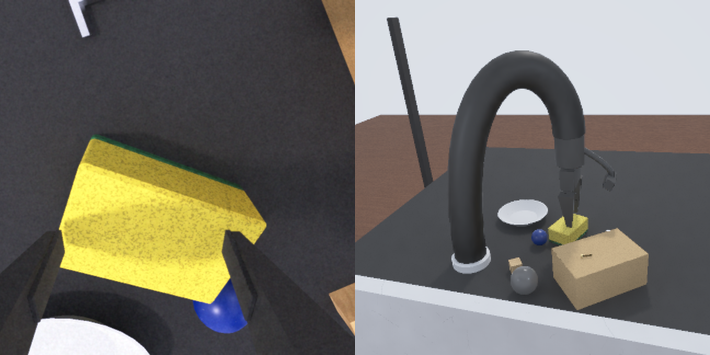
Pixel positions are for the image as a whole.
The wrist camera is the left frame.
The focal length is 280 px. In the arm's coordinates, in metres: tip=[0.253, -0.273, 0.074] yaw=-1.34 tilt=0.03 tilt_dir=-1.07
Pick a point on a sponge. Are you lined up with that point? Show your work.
Sponge: at (152, 221)
Going straight down, the gripper lands at: (143, 231)
Error right in the picture ≈ 0.003 m
Error up in the picture ≈ 0.005 m
Picture right, in the arm's axes = (cos(yaw), sin(yaw)) = (cos(-1.34), sin(-1.34)) = (0.229, -0.973)
Picture up, in the arm's axes = (-sin(yaw), cos(yaw)) = (0.973, 0.229)
Move = error right · picture right + error up · picture up = 0.003 · (0.229, -0.973) + 0.005 · (0.973, 0.229) = (0.006, -0.002) m
Goal = tip + move = (0.253, -0.273) + (0.006, -0.002) = (0.259, -0.275) m
Length of the move = √(0.006² + (-0.002)²) = 0.006 m
Lined up (within 0.02 m)? 0.006 < 0.02, so yes
